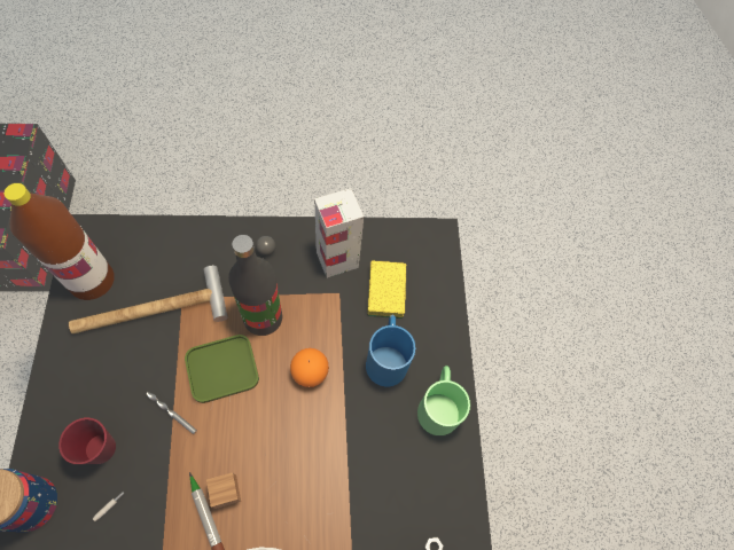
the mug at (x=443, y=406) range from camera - 108.0 cm
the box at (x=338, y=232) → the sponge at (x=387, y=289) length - 18.0 cm
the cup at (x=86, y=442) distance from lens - 101.0 cm
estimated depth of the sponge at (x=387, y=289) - 114.6 cm
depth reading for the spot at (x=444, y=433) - 104.6 cm
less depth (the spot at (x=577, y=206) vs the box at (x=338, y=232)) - the box at (x=338, y=232)
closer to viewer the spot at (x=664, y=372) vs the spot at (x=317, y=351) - the spot at (x=317, y=351)
